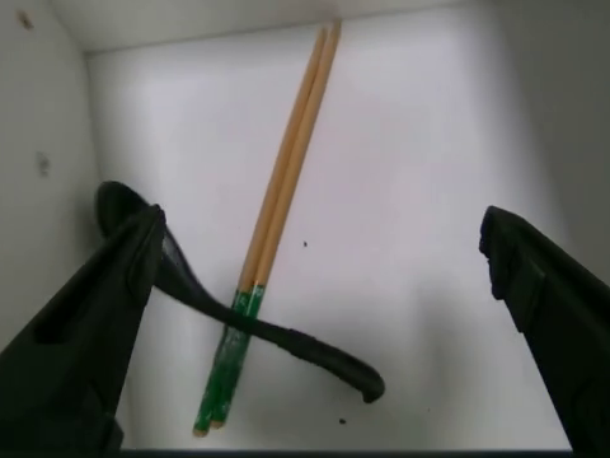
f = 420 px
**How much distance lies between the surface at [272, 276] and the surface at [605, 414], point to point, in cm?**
About 16.1 cm.

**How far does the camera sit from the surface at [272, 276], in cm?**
About 21.7 cm.

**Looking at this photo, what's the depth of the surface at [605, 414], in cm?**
About 7.3 cm.

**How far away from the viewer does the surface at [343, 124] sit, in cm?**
About 23.6 cm.

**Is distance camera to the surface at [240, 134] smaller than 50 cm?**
Yes.

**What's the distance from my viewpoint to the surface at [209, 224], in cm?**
About 22.0 cm.

